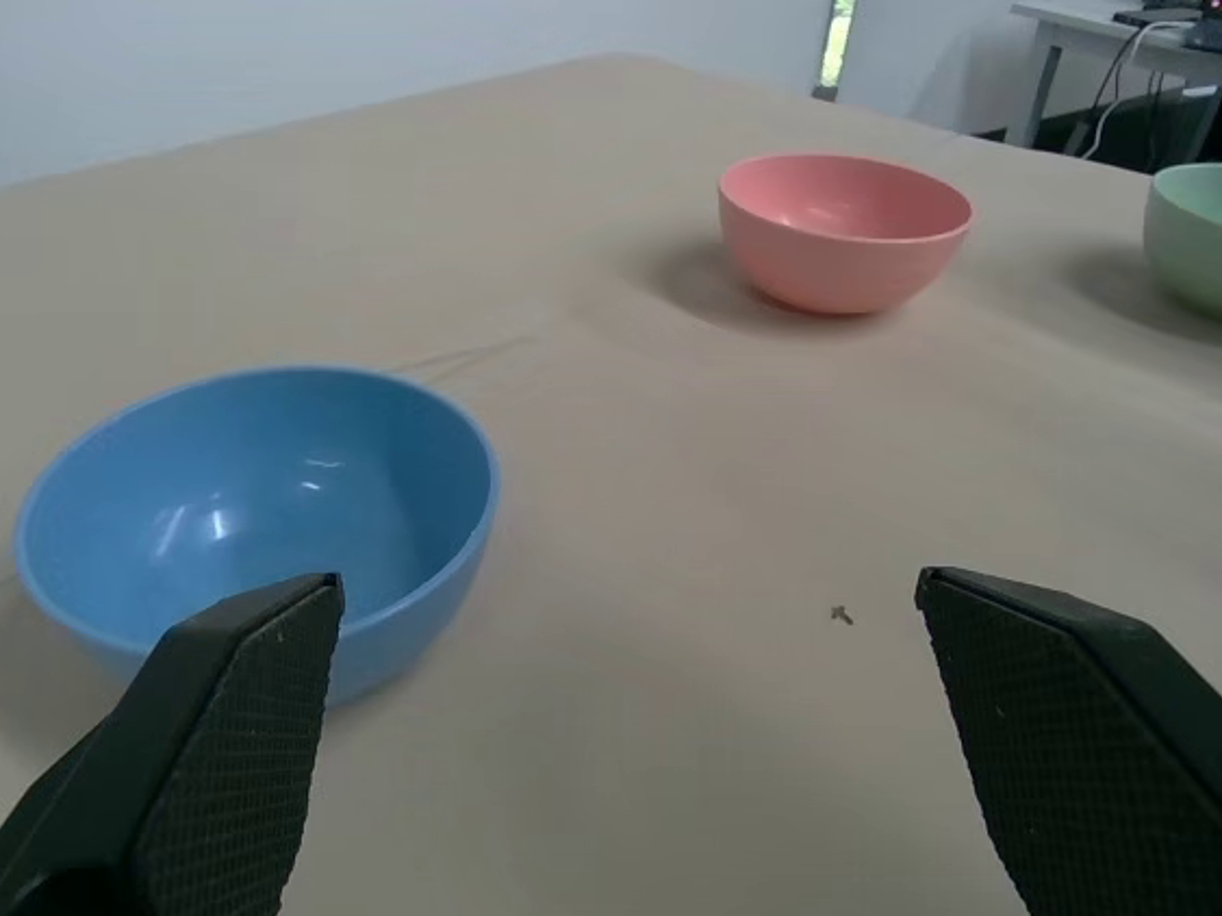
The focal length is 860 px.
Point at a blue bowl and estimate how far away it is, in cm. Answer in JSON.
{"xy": [261, 524], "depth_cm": 29.6}
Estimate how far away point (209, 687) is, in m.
0.07
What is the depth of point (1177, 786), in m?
0.06
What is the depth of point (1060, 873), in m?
0.08
